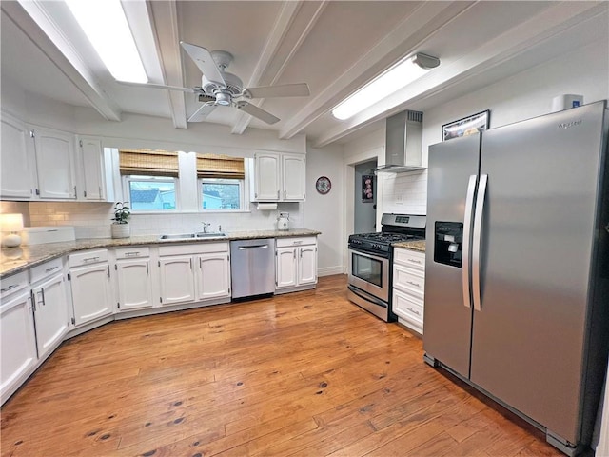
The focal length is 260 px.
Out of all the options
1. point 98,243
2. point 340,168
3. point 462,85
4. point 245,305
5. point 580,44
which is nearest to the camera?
point 580,44

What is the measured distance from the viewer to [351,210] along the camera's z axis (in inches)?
199

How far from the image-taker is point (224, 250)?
3.51 m

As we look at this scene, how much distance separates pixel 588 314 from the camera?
1312mm

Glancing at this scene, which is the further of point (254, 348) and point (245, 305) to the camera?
point (245, 305)

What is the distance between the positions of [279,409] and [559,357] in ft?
5.48

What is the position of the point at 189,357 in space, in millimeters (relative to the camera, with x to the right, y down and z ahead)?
(-1035, 1164, 2350)

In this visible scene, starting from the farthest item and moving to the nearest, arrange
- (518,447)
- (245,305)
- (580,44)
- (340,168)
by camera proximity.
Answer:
(340,168), (245,305), (580,44), (518,447)

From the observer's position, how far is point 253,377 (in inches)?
81.8

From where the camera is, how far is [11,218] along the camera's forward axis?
2.69m

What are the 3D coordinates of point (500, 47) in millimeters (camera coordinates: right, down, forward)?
(1385, -1277, 1834)

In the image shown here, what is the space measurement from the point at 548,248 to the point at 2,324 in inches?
133

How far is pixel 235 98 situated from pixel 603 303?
279 centimetres

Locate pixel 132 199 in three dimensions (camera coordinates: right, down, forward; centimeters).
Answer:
(-239, -40, 362)

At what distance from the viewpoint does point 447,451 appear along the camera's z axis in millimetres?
1449

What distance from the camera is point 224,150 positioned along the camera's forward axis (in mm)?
3887

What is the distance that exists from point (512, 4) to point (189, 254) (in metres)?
3.65

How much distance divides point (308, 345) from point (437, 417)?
1195 mm

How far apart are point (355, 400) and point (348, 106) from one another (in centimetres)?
284

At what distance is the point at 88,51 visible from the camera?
1.99 metres

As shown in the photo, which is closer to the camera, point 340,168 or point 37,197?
point 37,197

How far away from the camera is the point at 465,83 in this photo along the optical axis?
2.44m

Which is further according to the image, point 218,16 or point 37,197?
point 37,197
